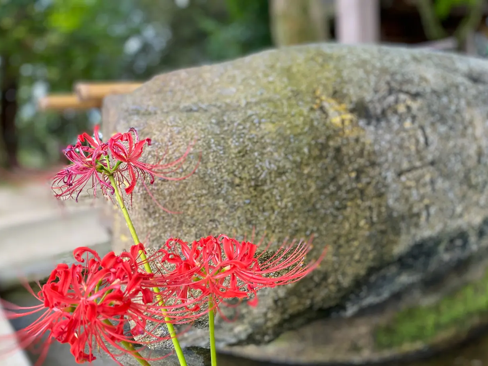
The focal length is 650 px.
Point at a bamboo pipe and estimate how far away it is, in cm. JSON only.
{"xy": [103, 89], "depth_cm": 136.7}
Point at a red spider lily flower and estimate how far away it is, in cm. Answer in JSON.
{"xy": [96, 309], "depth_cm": 50.1}
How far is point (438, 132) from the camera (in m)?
0.88
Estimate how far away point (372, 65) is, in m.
0.86
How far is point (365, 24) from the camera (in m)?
1.68
